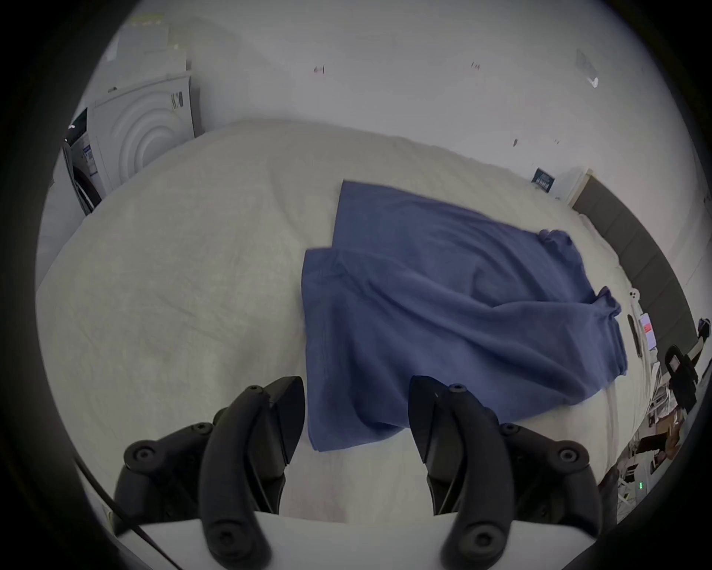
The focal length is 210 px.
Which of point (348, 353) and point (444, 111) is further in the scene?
point (444, 111)

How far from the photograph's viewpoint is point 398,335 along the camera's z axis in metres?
0.163

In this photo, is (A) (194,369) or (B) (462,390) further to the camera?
(A) (194,369)

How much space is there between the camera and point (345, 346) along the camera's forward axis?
0.501 feet

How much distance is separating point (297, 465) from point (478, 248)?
0.967ft

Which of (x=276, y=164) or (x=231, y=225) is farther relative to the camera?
(x=276, y=164)

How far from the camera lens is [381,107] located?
0.685 metres

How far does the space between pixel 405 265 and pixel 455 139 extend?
949mm

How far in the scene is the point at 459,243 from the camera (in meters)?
0.248

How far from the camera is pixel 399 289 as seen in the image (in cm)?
18.8

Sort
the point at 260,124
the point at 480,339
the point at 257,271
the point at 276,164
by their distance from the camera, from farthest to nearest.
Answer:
1. the point at 260,124
2. the point at 276,164
3. the point at 257,271
4. the point at 480,339

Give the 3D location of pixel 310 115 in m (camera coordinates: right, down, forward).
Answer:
(-0.205, -0.753, 0.719)

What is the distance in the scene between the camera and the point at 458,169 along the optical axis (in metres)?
0.530

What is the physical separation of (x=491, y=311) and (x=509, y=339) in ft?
0.113

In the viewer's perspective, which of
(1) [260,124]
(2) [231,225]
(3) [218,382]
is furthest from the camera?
(1) [260,124]

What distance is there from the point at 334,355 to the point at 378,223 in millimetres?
173

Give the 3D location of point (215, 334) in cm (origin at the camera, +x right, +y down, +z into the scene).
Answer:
(-11.7, 4.0, 14.8)

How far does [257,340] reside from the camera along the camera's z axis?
0.153 meters

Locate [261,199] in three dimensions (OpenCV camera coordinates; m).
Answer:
(-0.134, -0.123, 0.264)

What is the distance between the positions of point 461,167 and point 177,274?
75.1cm

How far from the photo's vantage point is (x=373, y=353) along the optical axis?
15.0cm

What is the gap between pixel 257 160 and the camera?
0.355 meters

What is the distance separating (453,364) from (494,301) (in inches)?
3.71
